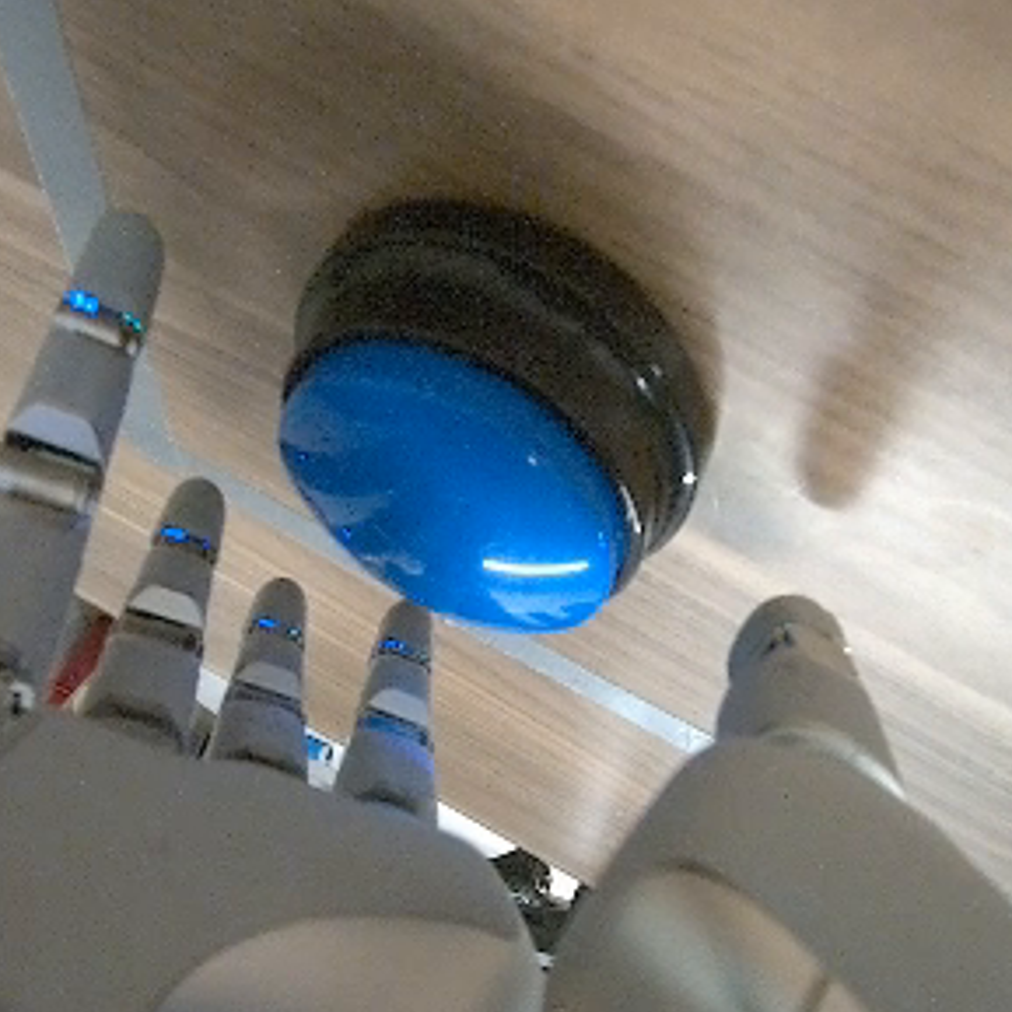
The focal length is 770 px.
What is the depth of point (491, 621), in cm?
16.2
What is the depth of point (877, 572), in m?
0.158
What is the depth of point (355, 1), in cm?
11.7
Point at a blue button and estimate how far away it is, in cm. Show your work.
Position in the image: (446, 477)
Edge pixels: (285, 403), (617, 569)
Size in pixels = √((617 − 285)² + (569 − 403)²) = 371 px
True size ≈ 6.7 cm
Distance from the camera = focal length × true size / size in pixels = 770 × 6.7 / 371 = 13.9 cm
